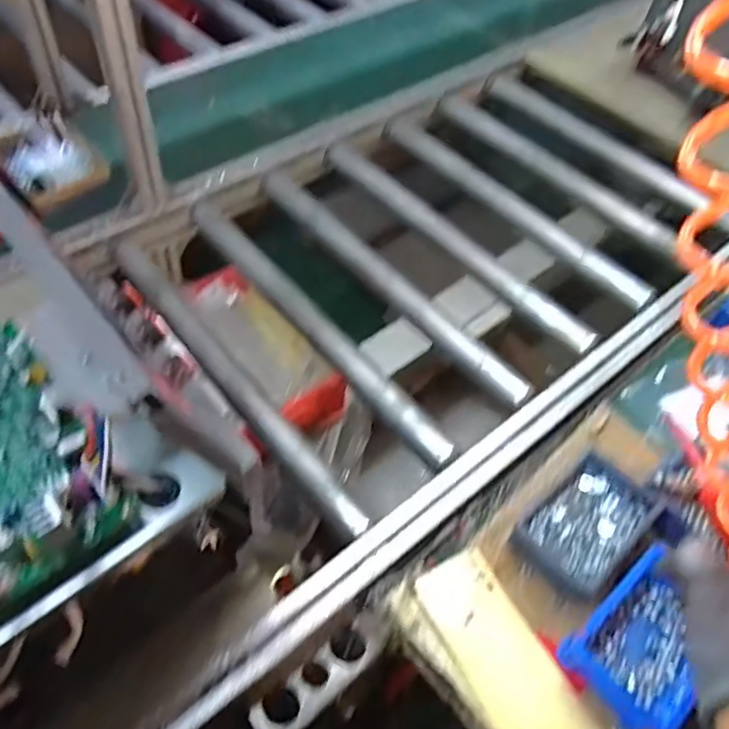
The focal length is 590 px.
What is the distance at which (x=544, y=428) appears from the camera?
30.03 inches

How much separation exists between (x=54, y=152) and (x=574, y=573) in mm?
997

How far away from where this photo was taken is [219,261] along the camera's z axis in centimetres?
108.6

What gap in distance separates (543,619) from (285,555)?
52.7cm

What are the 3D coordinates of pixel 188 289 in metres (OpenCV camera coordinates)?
(-0.337, -0.142, 1.087)

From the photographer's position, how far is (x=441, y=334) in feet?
2.866

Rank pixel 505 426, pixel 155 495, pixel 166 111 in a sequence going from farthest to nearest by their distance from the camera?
pixel 166 111, pixel 505 426, pixel 155 495

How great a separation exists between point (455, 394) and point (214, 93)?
92.2 cm

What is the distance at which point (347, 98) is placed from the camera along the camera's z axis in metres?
1.162

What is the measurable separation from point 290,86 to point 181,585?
0.996m

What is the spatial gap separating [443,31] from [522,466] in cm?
112.3

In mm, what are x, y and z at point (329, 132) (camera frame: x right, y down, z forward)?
(-73, -443, 1113)

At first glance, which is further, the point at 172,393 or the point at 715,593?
the point at 715,593

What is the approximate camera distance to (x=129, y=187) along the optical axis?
89.4cm

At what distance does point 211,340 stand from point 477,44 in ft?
3.579

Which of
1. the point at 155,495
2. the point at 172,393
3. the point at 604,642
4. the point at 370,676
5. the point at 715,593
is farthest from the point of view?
the point at 370,676

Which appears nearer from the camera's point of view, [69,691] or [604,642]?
[69,691]

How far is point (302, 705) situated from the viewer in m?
0.605

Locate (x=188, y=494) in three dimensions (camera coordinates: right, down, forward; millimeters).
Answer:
(-128, 93, 415)

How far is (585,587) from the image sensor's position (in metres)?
0.597

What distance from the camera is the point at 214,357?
0.792 metres

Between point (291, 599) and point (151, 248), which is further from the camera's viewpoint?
point (151, 248)

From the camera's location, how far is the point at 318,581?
2.075 feet
